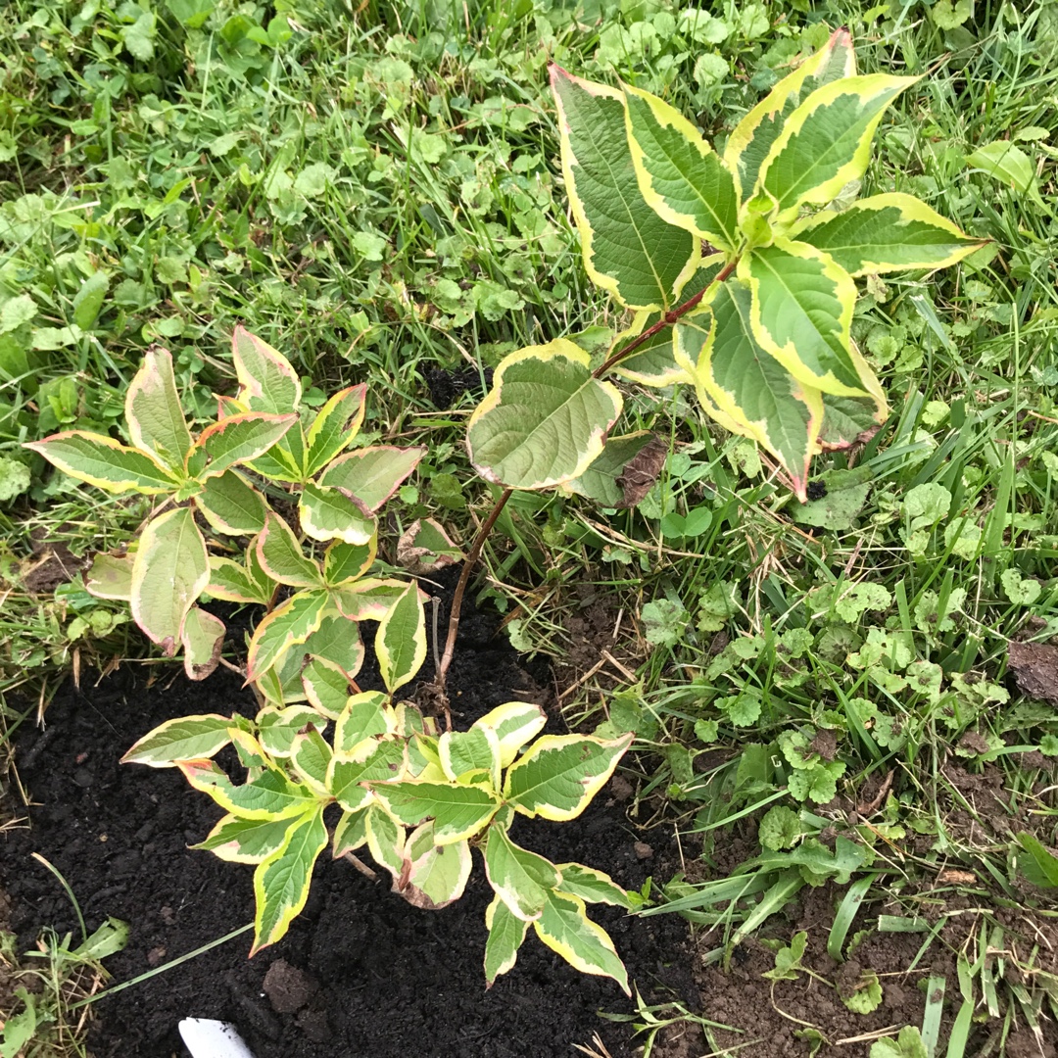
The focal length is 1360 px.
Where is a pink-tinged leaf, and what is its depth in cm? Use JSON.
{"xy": [105, 462], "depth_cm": 52.5}
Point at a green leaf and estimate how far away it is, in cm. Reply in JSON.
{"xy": [615, 202], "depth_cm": 49.1}
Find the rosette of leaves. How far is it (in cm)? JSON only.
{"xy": [408, 814], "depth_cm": 50.1}
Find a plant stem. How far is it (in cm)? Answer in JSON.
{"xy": [463, 586], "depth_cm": 62.6}
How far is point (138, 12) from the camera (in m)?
0.818
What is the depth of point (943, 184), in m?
0.737
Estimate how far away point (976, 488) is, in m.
0.665
